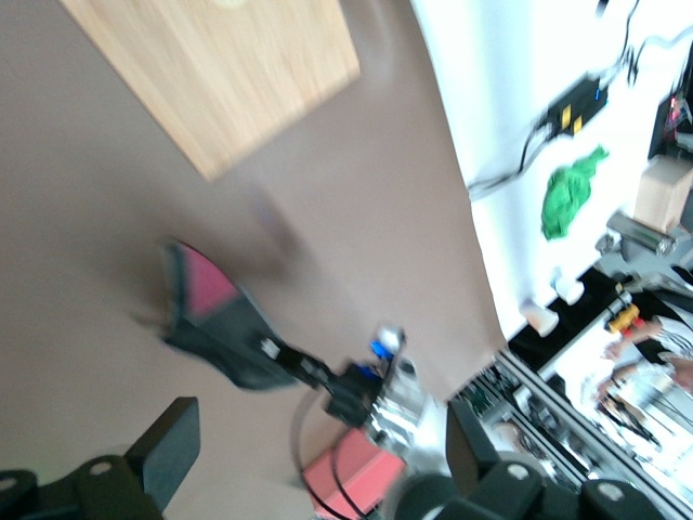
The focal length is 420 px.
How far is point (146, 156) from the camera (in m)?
0.46
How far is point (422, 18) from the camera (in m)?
0.55
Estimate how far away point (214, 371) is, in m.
0.70
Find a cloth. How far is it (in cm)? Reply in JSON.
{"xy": [569, 190], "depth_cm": 99.6}
